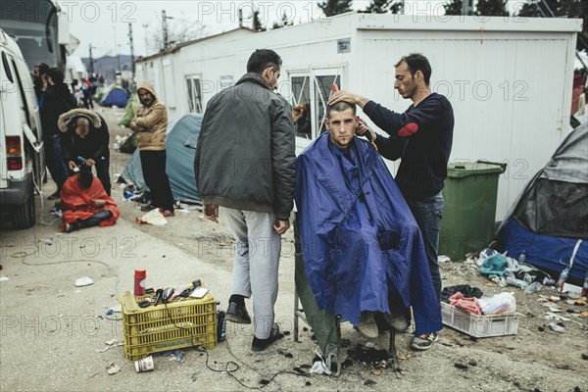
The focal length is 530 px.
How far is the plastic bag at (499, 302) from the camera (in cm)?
439.1
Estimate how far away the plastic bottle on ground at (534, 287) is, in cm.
575.8
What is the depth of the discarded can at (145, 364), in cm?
354.3
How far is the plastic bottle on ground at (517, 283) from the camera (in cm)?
589.5
